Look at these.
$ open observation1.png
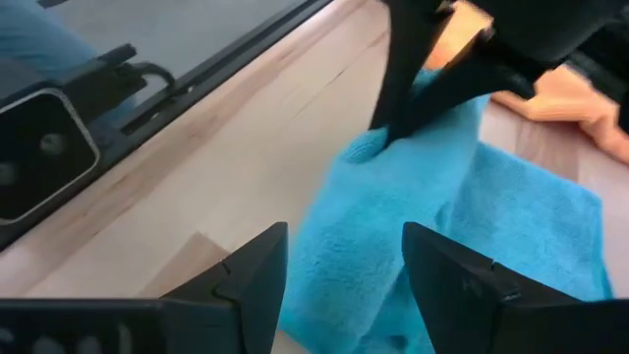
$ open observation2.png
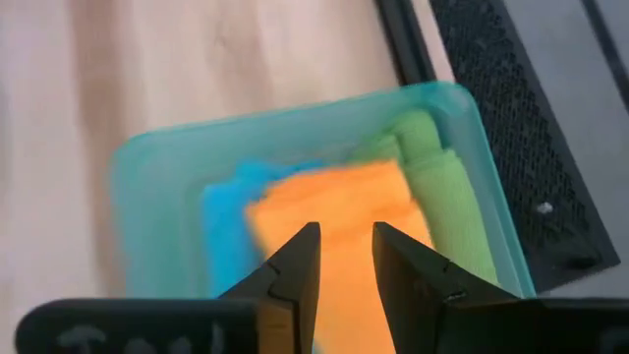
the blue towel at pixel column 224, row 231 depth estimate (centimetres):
20.3
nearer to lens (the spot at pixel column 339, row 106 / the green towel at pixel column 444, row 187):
green towel at pixel column 444, row 187
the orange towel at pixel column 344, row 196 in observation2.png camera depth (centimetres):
19.1
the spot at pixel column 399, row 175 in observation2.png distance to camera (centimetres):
19.7
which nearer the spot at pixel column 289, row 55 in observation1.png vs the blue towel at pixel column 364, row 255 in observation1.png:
blue towel at pixel column 364, row 255 in observation1.png
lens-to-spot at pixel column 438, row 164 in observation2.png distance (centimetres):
20.1
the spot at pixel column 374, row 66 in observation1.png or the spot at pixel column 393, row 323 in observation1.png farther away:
spot at pixel column 374, row 66 in observation1.png
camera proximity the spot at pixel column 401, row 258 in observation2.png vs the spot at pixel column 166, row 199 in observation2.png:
spot at pixel column 401, row 258 in observation2.png
